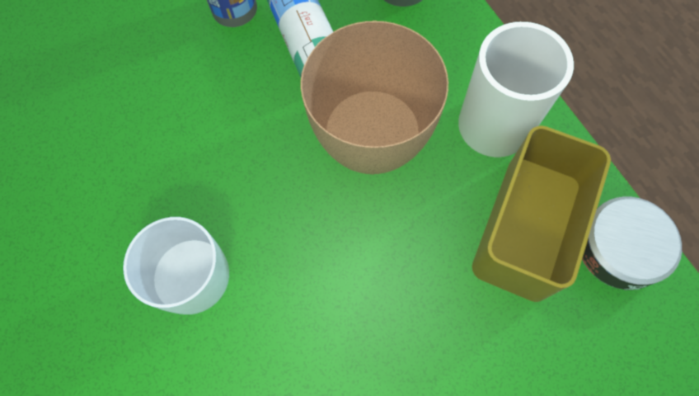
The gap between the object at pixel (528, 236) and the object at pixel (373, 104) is 8.1 centimeters.
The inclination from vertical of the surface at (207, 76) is 90°.
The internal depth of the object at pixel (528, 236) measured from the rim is 6.7 centimeters.
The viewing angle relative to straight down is 21°.
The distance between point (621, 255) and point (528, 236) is 8.3 centimeters.
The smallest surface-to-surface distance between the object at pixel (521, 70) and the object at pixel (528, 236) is 0.5 centimeters.
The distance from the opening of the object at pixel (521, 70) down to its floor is 11.1 centimeters.
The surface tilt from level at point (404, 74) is 77°.
